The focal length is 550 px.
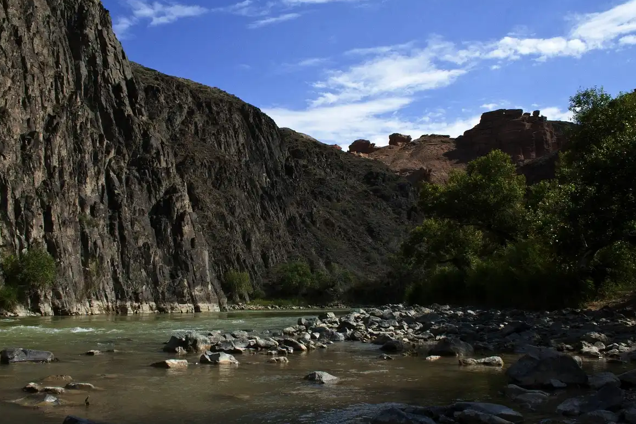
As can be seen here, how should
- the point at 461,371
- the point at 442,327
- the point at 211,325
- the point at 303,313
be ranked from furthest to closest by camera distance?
1. the point at 303,313
2. the point at 211,325
3. the point at 442,327
4. the point at 461,371

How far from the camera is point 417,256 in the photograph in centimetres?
4497

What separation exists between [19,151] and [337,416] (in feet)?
224

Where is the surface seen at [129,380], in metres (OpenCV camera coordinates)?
(-3.19, 2.86, 9.27)

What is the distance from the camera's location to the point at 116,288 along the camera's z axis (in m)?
75.5

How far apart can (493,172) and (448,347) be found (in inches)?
1101

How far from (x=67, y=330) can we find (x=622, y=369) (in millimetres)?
22022

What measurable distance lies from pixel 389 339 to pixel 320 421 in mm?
9224

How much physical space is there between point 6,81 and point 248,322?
5254 cm

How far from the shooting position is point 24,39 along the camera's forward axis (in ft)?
234

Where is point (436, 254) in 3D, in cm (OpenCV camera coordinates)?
(951, 339, 4402)

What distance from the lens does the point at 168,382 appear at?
29.6 feet

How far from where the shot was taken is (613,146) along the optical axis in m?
18.0

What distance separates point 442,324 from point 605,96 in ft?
55.0

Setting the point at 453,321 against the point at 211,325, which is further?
the point at 211,325

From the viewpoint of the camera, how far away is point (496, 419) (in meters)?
5.90

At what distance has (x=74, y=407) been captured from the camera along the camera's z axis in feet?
23.1

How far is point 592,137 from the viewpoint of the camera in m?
26.6

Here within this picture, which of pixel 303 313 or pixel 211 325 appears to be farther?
pixel 303 313

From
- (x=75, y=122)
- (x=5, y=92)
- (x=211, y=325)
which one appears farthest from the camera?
(x=75, y=122)

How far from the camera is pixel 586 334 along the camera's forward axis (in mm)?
13403

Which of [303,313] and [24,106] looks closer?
[303,313]

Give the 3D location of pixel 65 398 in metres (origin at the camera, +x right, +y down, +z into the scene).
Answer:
(-3.52, 2.59, 7.59)
